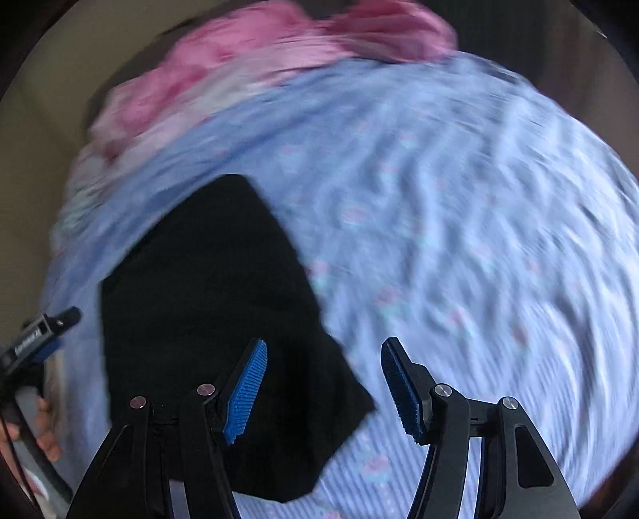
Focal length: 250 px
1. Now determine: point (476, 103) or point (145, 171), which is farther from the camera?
My answer is point (145, 171).
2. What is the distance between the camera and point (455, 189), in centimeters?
21.4 centimeters.
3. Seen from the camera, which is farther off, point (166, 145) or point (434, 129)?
The farther one is point (166, 145).
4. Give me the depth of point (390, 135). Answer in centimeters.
Close to 26.4 centimeters.
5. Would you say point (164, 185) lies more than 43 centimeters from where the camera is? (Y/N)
N
